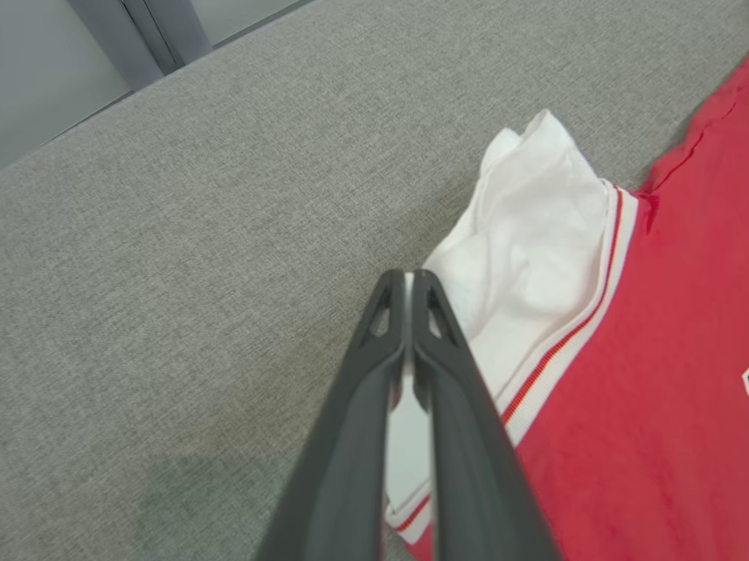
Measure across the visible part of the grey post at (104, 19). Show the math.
Real size ≈ 4.2 cm
Edge pixels: (88, 29), (124, 8)
Size in pixels = √((124 − 88)² + (29 − 8)²) = 42 px
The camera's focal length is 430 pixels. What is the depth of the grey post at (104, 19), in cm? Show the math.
Depth = focal length × real size / size in pixels = 430 × 4.2 / 42 = 43.0 cm
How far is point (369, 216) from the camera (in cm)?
18.4
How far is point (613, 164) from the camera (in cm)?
20.6
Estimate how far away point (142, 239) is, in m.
0.174
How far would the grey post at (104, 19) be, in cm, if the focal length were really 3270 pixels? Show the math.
Depth = focal length × real size / size in pixels = 3270 × 4.2 / 42 = 327.0 cm
